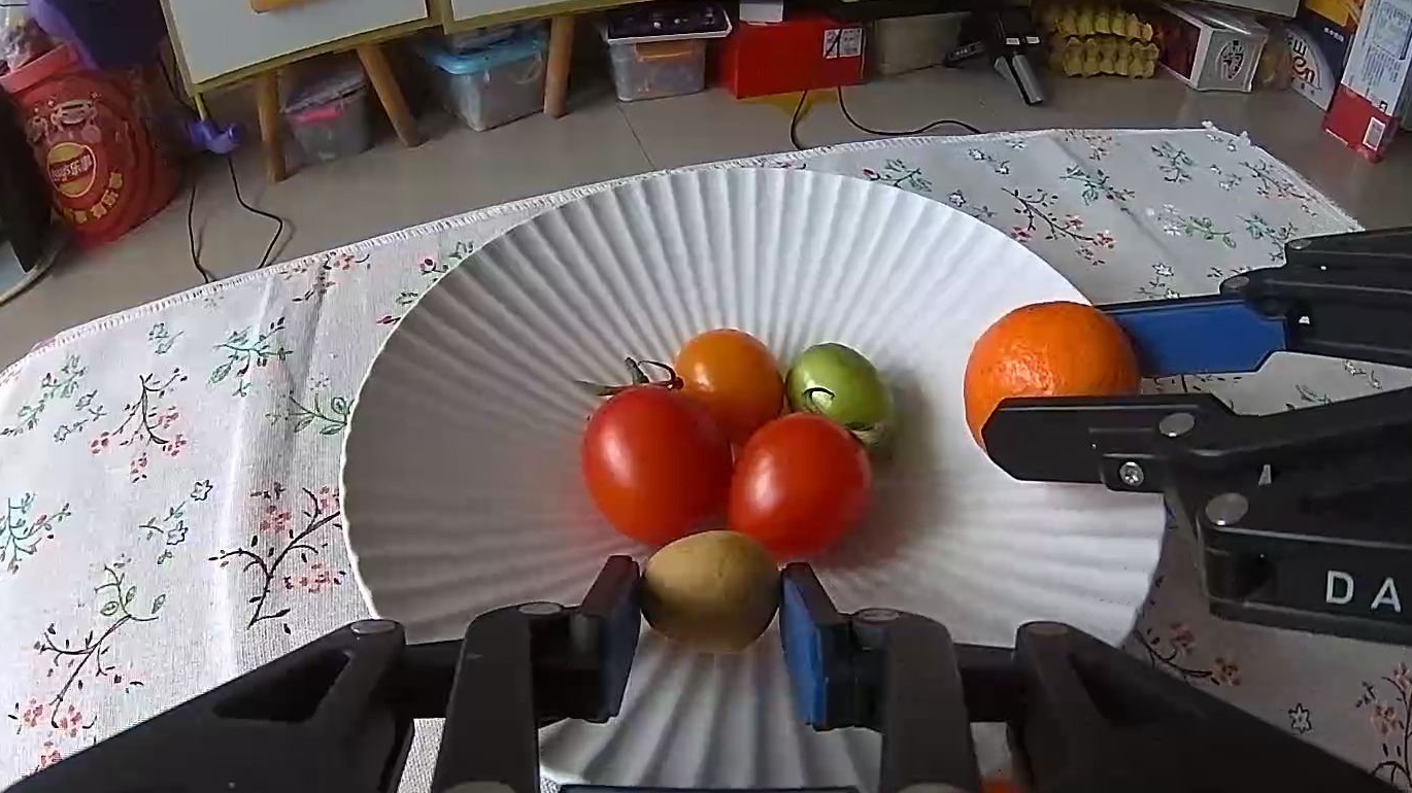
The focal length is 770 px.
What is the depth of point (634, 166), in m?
1.000
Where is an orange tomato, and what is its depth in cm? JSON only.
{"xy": [732, 378], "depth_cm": 20.4}
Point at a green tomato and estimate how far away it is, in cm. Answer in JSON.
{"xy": [840, 393], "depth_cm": 20.0}
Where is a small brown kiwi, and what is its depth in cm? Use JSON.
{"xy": [708, 589], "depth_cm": 14.7}
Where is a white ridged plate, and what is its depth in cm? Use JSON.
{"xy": [484, 337], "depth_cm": 21.9}
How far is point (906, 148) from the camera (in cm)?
34.9
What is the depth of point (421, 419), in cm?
19.3
